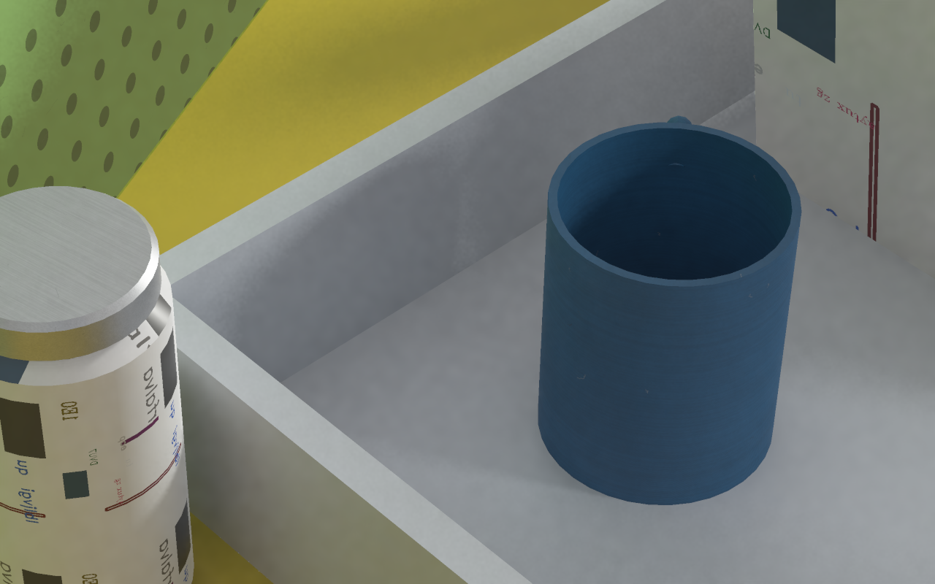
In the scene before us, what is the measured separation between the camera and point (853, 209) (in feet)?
3.226

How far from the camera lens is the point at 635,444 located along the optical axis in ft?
2.844

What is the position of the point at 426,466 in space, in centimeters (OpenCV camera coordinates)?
(-1.4, 5.9, 89.6)

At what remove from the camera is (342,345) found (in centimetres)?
93.9

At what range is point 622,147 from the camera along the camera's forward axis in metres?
0.878

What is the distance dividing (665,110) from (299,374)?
7.27 inches

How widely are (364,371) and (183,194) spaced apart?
12.1cm

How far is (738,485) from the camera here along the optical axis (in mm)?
892

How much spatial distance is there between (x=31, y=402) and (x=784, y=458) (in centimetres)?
27.4

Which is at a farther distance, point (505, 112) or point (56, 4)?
point (56, 4)

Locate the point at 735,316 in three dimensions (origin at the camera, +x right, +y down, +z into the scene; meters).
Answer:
(0.084, 0.008, 0.833)

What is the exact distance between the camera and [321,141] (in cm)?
102.8

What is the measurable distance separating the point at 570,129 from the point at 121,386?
0.265m

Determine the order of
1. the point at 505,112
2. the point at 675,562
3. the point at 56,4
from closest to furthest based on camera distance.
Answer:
the point at 675,562 < the point at 505,112 < the point at 56,4

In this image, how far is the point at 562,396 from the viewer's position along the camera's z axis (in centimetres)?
87.5

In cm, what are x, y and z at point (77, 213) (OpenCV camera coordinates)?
(-11.4, -2.3, 77.6)

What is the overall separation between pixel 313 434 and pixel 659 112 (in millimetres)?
261

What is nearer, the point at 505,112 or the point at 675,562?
the point at 675,562

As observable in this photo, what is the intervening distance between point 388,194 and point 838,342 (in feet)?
0.557

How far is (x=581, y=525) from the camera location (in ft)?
2.878

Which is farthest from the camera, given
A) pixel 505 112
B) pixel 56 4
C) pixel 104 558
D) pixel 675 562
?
pixel 56 4

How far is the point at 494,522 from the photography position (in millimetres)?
878
